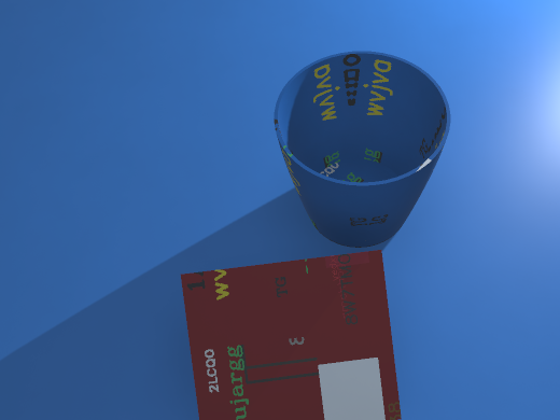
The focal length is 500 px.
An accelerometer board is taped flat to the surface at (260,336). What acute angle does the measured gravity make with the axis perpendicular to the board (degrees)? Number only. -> 31
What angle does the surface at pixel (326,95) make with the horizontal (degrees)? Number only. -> 84
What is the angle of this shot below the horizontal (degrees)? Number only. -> 58
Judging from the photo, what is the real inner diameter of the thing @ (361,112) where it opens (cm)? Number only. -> 9.4
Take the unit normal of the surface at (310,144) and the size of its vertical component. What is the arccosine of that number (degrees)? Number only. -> 81
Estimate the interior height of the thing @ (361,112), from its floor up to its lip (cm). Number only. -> 8.9
